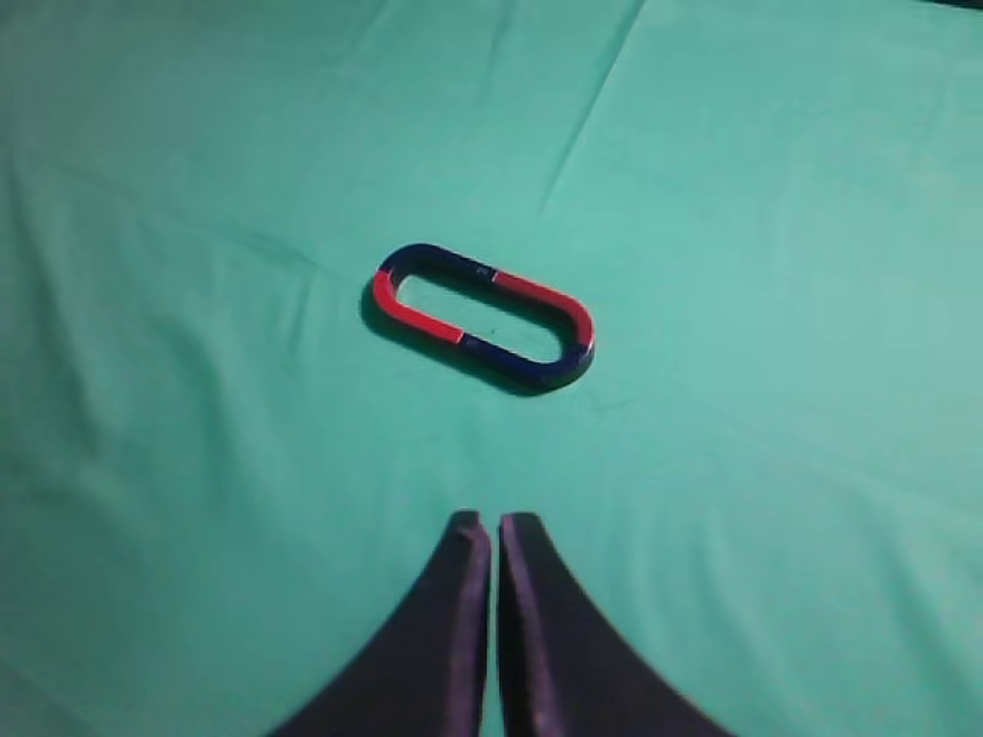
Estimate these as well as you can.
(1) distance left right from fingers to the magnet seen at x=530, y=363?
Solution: About 3.3 cm right, I think.
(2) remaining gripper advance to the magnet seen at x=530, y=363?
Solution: 32.9 cm more.
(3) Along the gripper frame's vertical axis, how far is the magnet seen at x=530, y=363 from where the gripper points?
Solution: It's 13.8 cm down.
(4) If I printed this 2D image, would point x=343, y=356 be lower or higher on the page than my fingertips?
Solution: In the 2D image, point x=343, y=356 appears higher than the fingertips.
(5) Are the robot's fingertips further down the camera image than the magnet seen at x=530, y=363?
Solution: Yes.
